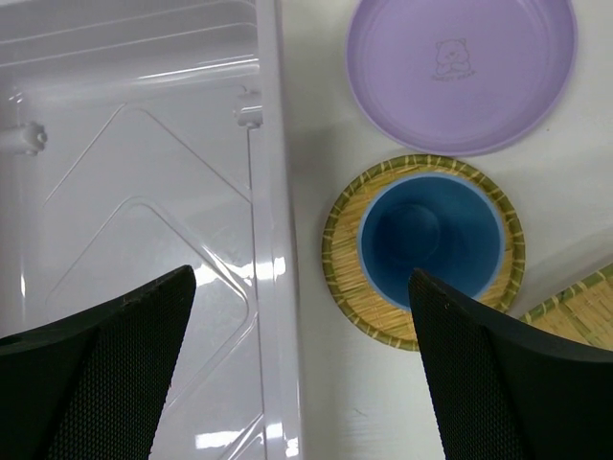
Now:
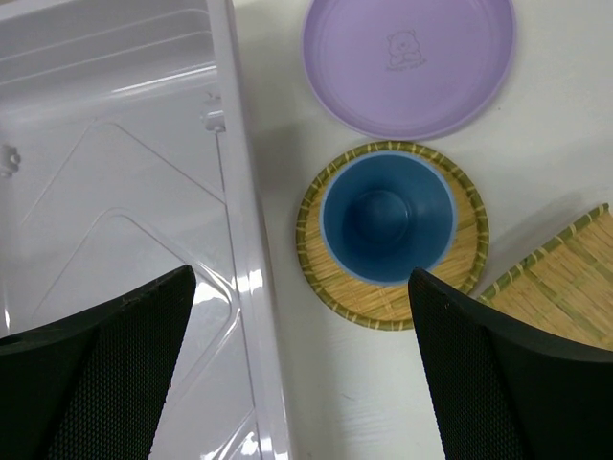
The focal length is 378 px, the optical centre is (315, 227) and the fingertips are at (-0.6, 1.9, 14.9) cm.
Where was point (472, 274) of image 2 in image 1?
[503, 301]
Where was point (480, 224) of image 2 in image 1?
[516, 251]
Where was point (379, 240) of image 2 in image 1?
[408, 257]
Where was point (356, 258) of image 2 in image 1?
[384, 273]
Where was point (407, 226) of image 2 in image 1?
[439, 246]
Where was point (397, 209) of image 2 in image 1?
[431, 227]
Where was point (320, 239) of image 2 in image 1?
[347, 249]
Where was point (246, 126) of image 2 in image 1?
[285, 125]
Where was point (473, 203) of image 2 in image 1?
[511, 228]
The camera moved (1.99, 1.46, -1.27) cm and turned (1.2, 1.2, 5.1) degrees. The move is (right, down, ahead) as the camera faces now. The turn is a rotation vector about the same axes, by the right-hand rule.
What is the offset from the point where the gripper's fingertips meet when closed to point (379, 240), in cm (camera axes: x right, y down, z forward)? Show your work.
In image 1: (408, 257)
Lens distortion: small
Corrected for the turn = (408, 257) rotated by (-1.2, -1.2, -5.1) degrees = (402, 257)
Disparity in x = 402 − 379 = 23 px
Pixels from centre = 402 − 315 = 87 px
Depth = (focal length × move right − pixels from centre × move ahead) ÷ disparity = (378 × 1.99 − 87 × (-1.27)) ÷ 23 = (752.22 − (-110.49)) ÷ 23 = 862.71 ÷ 23 = 37.5 cm
Right of the camera = (x − centre x) × depth ÷ focal length = (379 − 315) × 37.5 ÷ 378 = 6.3 cm
Down from the camera = (y − centre y) × depth ÷ focal length = (240 − 227) × 37.5 ÷ 378 = 1.3 cm
Offset = (right, down, depth) − fingertips = (6.3, 1.3, 37.5) − (-0.6, 1.9, 14.9) = (6.9, -0.6, 22.6) cm
Would closing now pinch that exact spot? no
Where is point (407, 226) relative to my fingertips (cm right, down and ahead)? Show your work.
In image 1: (439, 246)
Lens distortion: small
Corrected for the turn = (439, 246) rotated by (-1.2, -1.2, -5.1) degrees = (432, 243)
Disparity in x = 432 − 407 = 25 px
Pixels from centre = 432 − 315 = 117 px
Depth = (focal length × move right − pixels from centre × move ahead) ÷ disparity = (378 × 1.99 − 117 × (-1.27)) ÷ 25 = (752.22 − (-148.59)) ÷ 25 = 900.81 ÷ 25 = 36.0 cm
Right of the camera = (x − centre x) × depth ÷ focal length = (407 − 315) × 36.0 ÷ 378 = 8.8 cm
Down from the camera = (y − centre y) × depth ÷ focal length = (226 − 227) × 36.0 ÷ 378 = -0.1 cm
Offset = (right, down, depth) − fingertips = (8.8, -0.1, 36.0) − (-0.6, 1.9, 14.9) = (9.4, -2.0, 21.1) cm
Would closing now pinch that exact spot? no
